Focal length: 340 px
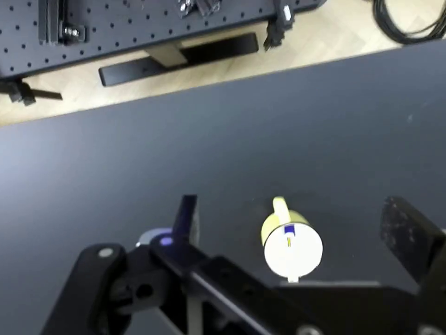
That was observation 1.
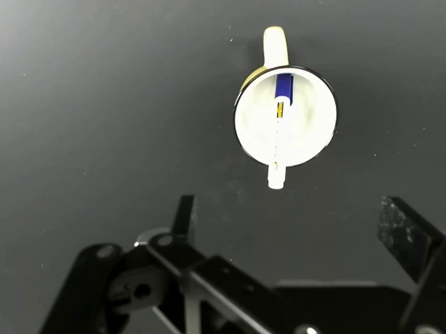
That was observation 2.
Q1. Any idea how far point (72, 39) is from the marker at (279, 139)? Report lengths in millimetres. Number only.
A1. 250

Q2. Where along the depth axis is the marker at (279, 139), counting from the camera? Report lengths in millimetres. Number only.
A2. 321

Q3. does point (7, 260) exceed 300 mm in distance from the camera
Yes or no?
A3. Yes

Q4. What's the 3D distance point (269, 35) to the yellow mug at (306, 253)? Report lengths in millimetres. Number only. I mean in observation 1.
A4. 404

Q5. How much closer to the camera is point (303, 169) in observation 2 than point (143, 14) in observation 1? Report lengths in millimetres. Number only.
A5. 156

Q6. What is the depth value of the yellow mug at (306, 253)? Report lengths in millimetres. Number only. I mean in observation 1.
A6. 554

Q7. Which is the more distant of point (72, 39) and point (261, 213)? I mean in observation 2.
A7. point (261, 213)

